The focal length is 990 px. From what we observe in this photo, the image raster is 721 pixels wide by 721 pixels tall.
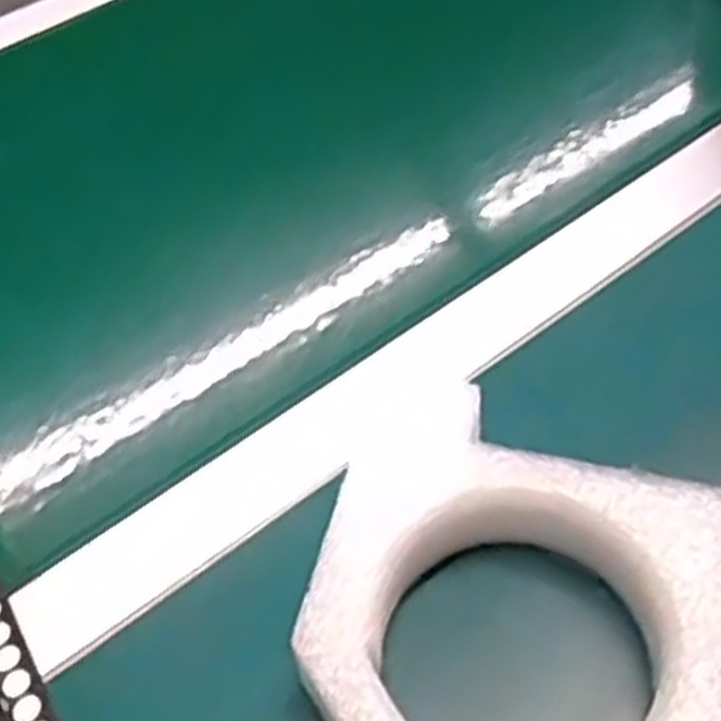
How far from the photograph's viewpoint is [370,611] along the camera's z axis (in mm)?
359

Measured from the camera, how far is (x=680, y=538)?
35.9cm

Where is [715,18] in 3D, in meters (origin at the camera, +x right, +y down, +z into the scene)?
(0.265, -0.256, 0.726)

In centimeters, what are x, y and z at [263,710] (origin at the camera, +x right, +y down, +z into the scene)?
(-3.6, 13.0, 38.2)

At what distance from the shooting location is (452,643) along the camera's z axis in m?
0.40

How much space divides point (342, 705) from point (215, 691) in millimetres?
74

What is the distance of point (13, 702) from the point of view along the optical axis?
0.38 meters

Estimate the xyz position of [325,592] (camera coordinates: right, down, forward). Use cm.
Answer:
(-1.2, 8.1, 35.6)

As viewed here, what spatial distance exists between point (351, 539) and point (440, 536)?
0.04 metres

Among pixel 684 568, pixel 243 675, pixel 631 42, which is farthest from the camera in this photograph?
pixel 631 42

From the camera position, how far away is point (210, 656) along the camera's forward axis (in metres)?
0.39

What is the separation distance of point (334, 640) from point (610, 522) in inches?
4.27

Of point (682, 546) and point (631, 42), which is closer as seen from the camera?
point (682, 546)

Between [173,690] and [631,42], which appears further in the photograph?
[631,42]

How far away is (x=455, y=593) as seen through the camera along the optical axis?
1.301 ft

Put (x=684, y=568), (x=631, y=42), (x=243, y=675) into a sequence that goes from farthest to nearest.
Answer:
(x=631, y=42)
(x=243, y=675)
(x=684, y=568)

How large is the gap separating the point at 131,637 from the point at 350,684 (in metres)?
0.10

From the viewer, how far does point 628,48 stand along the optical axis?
1000mm

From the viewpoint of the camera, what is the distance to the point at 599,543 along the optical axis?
0.38 m

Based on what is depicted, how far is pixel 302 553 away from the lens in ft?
1.38

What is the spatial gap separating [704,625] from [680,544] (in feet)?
0.10

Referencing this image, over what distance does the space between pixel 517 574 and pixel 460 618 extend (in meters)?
0.03
